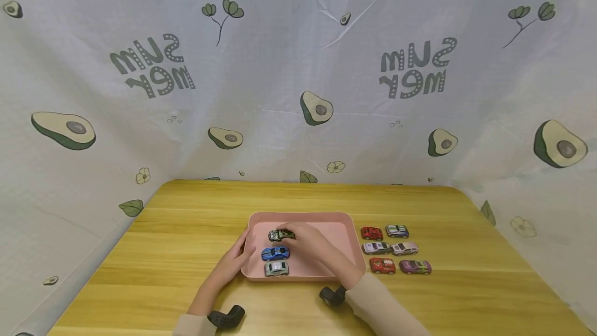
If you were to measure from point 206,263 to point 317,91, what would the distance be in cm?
52.1

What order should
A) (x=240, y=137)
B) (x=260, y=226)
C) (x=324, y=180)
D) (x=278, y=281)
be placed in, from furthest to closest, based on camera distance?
1. (x=324, y=180)
2. (x=240, y=137)
3. (x=260, y=226)
4. (x=278, y=281)

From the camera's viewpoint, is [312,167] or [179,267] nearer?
[179,267]

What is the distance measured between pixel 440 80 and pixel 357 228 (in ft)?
1.455

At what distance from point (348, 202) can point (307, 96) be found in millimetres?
354

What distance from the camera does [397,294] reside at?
0.446 metres

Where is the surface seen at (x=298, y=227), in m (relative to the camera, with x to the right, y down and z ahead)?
(0.020, 0.143, 0.469)

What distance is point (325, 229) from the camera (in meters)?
0.562

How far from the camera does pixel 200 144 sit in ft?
2.067

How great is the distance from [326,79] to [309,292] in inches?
20.58

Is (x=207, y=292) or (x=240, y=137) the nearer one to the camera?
(x=207, y=292)

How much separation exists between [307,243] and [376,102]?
1.351 feet

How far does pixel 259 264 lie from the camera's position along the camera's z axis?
0.497m

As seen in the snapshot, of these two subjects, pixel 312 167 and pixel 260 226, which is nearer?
pixel 260 226

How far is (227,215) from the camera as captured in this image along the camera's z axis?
0.612 m

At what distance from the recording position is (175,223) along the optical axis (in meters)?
0.591

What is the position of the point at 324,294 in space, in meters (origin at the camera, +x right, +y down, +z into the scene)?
(0.068, 0.274, 0.423)

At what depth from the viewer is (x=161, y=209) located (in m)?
0.627

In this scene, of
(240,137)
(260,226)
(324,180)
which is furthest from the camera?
(324,180)

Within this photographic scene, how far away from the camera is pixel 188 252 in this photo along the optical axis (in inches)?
20.52

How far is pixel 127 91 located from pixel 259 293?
0.557 m

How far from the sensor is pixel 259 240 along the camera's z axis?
0.554 metres

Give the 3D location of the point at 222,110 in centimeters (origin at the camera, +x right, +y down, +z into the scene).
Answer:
(-17.2, -16.4, 56.2)
